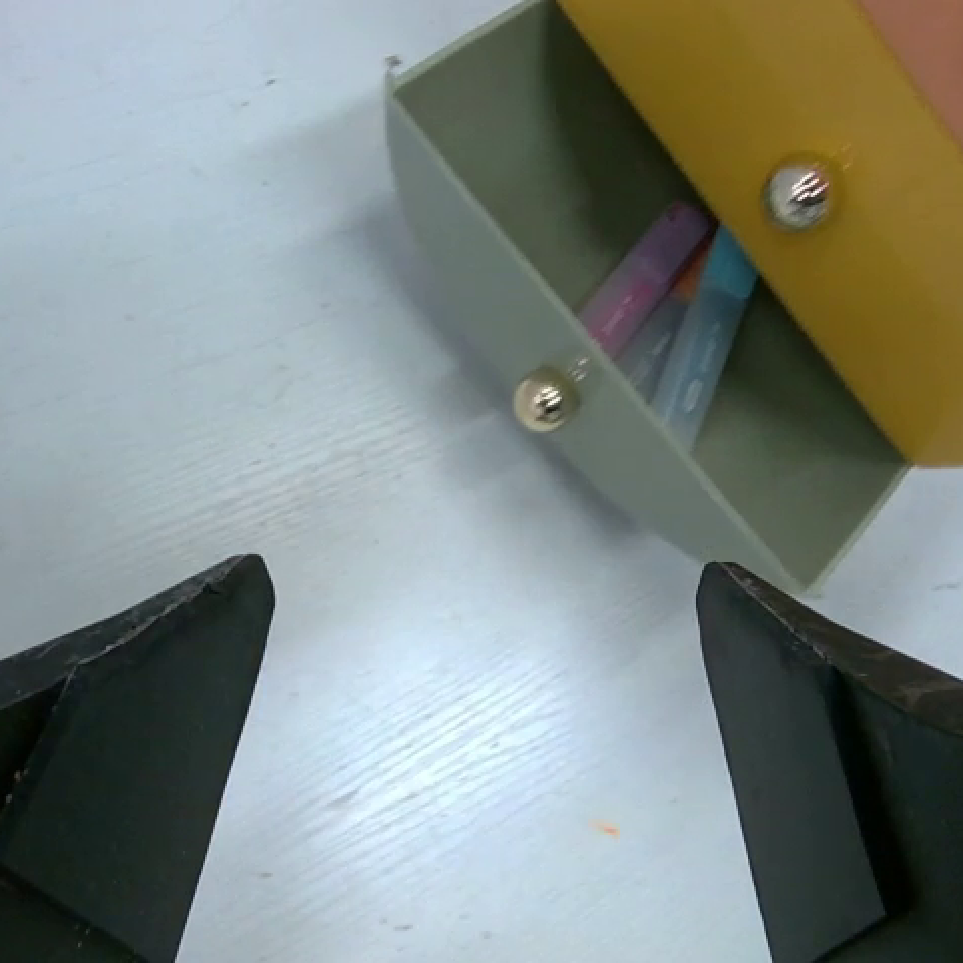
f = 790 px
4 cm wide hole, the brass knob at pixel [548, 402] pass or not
yes
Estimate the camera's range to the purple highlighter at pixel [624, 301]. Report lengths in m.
about 0.324 m
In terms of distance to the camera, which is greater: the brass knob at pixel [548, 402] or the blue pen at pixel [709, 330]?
the blue pen
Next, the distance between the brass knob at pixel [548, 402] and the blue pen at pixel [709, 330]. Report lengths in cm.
about 8.5 cm
